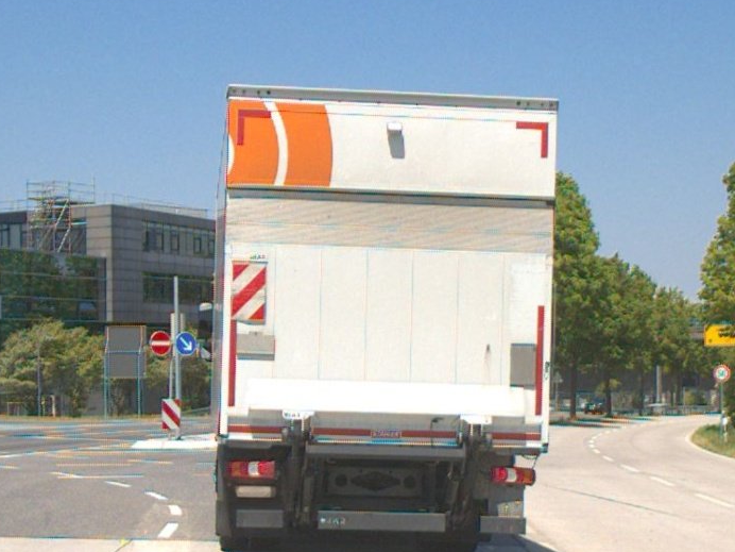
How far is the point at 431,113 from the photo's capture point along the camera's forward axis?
12.8m

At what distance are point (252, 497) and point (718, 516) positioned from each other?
1038 cm

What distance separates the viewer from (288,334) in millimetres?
12985

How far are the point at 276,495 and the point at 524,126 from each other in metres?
3.22

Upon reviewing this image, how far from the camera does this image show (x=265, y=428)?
12.7 m

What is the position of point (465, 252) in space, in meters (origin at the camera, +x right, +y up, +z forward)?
(0.73, 0.16, 12.82)

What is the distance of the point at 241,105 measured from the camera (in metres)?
12.7

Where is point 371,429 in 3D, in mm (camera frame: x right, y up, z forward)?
(23, -1083, 12692)

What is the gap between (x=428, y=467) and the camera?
538 inches

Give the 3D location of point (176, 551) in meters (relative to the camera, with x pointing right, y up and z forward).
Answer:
(-1.71, -2.36, 15.29)

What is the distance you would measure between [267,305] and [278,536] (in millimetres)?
2919

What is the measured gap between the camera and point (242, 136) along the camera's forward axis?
12.7 m

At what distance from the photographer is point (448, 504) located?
523 inches

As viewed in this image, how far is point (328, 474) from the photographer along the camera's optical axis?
45.1 feet

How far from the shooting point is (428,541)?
1504 centimetres
